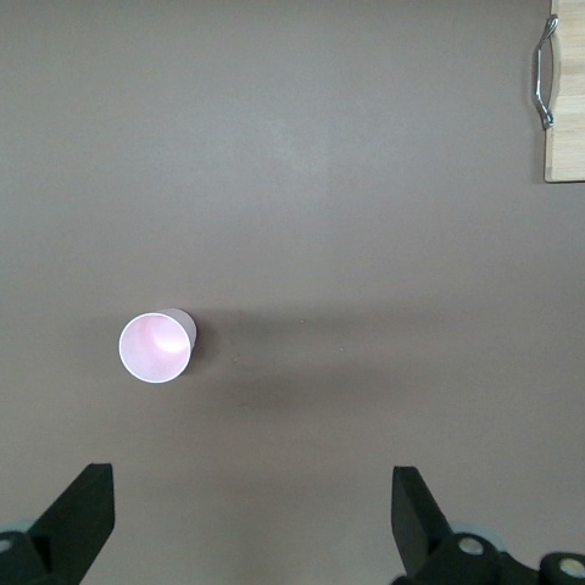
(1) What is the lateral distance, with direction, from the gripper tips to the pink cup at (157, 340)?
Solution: Left: 146 millimeters.
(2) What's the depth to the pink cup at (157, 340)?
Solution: 578 millimeters.
